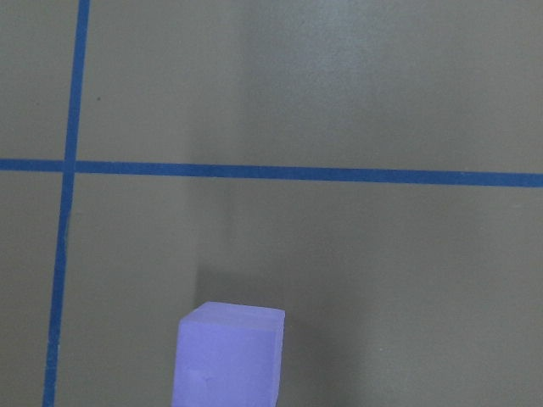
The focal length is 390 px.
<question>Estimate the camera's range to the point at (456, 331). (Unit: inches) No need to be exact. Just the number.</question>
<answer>11</answer>
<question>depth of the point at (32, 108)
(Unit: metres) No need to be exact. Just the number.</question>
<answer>0.30</answer>
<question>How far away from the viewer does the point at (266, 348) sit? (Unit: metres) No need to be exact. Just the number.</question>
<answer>0.21</answer>
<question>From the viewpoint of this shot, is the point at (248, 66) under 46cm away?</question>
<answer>Yes</answer>
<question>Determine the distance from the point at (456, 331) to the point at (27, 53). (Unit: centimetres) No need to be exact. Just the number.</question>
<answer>38</answer>
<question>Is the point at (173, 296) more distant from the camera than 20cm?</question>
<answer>Yes</answer>
